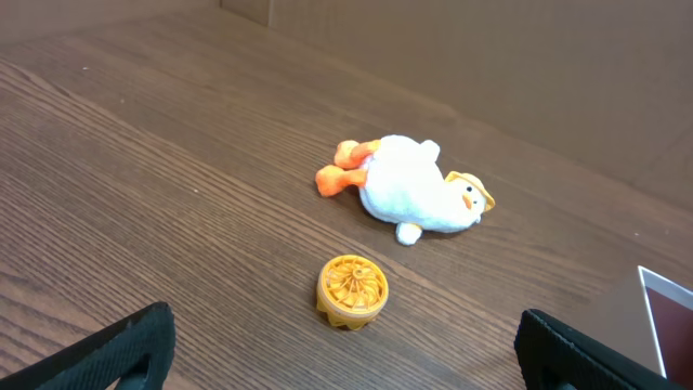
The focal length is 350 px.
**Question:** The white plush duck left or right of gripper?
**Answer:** right

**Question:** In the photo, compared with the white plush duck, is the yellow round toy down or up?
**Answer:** down

